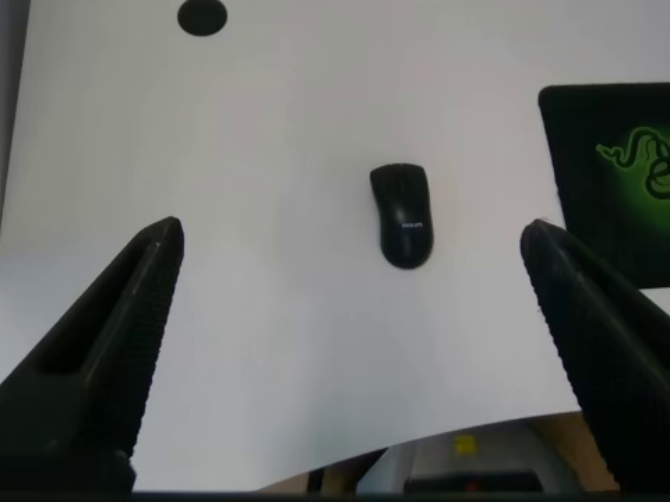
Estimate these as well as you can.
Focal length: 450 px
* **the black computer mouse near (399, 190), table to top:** 3 centimetres
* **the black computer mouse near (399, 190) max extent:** 11 centimetres
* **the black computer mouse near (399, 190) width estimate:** 5 centimetres
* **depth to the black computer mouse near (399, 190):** 46 centimetres
